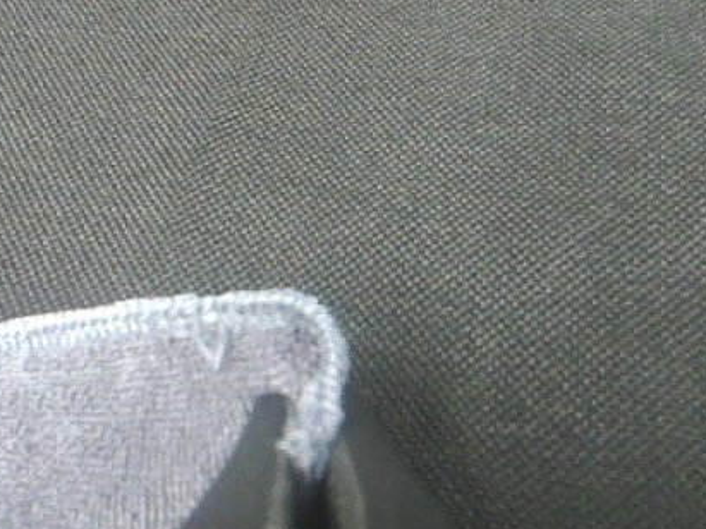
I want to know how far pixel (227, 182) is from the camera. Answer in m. 0.174 m
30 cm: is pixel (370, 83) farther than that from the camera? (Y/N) N
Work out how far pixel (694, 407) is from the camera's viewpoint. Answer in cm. 14.8 cm
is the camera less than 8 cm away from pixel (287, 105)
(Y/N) N
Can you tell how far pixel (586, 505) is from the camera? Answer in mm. 141 mm
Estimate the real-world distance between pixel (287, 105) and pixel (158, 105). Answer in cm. 2.9 cm
